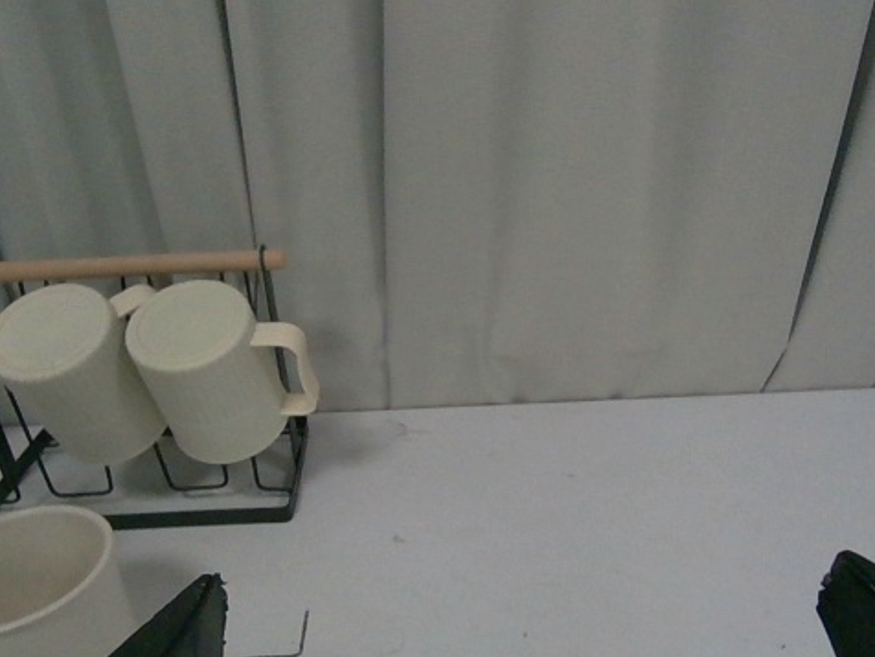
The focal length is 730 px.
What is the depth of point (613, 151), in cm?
52.0
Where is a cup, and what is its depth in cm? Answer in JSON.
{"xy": [56, 350], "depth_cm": 42.0}
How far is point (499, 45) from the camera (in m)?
0.475
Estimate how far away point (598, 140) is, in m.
0.515
